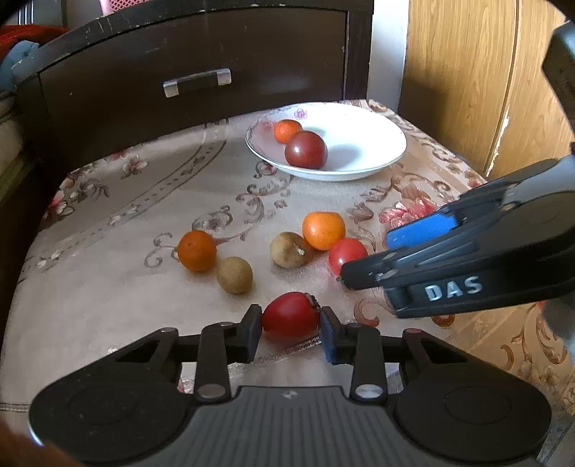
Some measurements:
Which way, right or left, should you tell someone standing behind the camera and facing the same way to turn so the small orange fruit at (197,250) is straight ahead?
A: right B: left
B
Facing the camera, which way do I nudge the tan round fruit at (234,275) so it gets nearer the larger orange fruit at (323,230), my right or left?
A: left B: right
A
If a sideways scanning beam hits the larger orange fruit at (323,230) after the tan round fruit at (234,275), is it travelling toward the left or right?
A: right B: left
A
